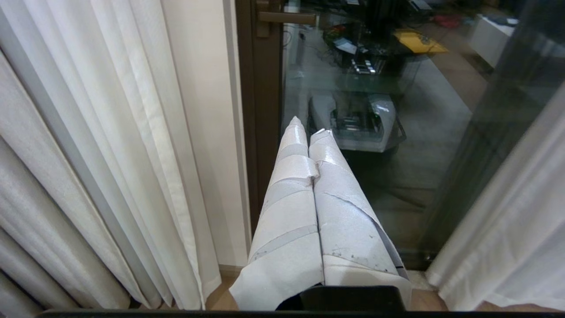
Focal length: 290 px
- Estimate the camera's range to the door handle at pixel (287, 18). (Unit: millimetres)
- 567 millimetres
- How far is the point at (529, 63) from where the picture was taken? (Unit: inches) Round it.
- 26 inches
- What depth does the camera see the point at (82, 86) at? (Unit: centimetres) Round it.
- 48 centimetres
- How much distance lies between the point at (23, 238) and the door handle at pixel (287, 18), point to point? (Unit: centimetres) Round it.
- 80 centimetres
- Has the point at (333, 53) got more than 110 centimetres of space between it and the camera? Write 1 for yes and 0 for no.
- 0
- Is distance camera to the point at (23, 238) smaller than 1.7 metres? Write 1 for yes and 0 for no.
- 1
